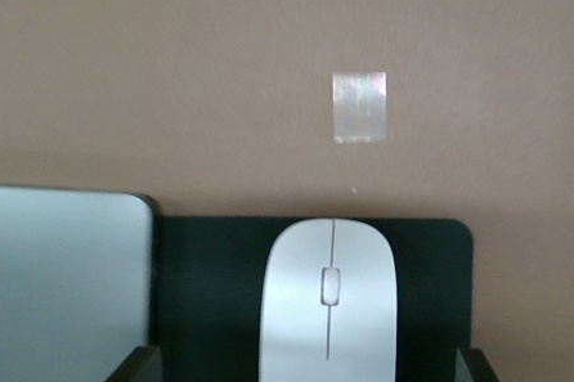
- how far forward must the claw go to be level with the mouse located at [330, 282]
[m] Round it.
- 0.04 metres more.
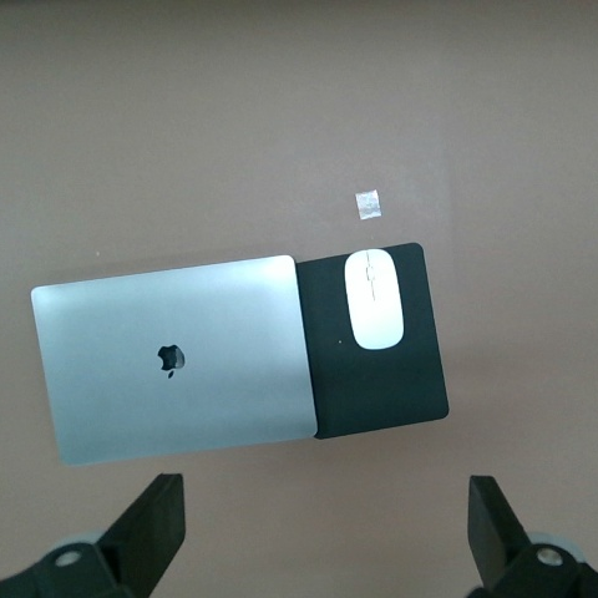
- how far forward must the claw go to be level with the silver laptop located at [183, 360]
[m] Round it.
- 0.38 metres more.
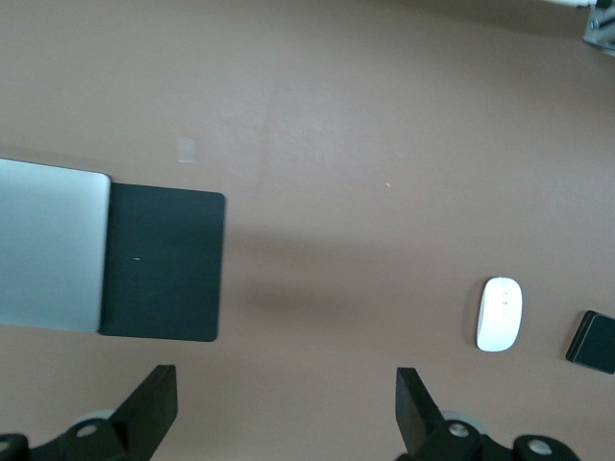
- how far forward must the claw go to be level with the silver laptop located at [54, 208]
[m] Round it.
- 0.30 metres more.
